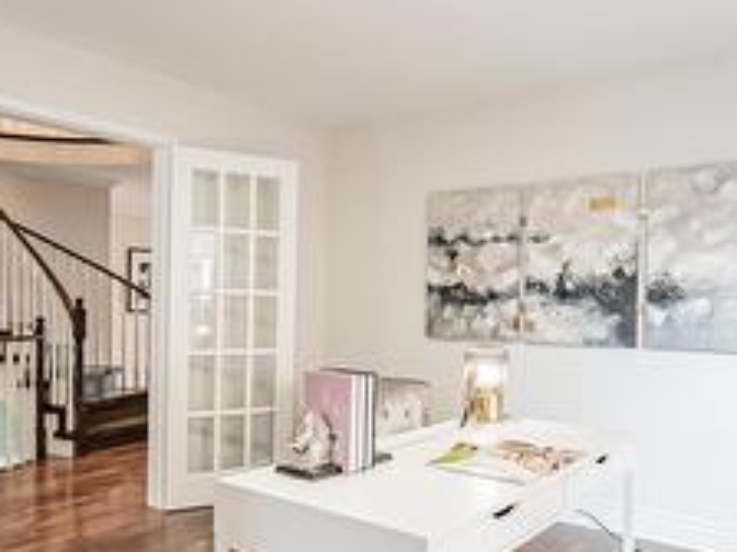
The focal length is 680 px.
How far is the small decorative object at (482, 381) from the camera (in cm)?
247.9
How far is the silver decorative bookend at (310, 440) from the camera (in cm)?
174.4
